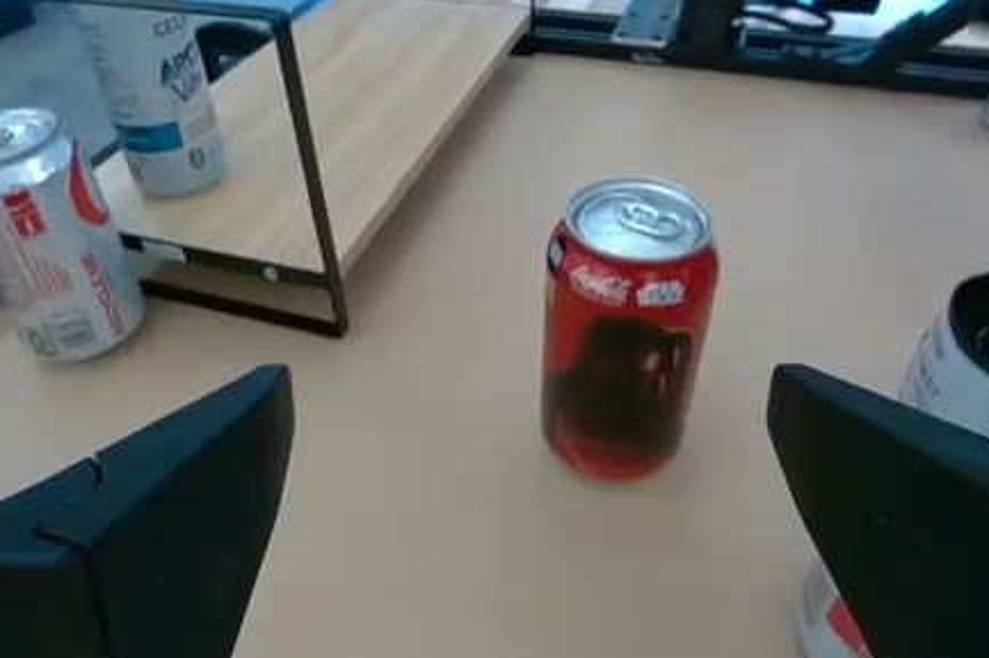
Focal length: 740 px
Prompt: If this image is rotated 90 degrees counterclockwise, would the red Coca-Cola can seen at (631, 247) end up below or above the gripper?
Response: above

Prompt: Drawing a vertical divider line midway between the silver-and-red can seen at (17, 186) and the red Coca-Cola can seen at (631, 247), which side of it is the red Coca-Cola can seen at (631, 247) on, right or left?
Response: right

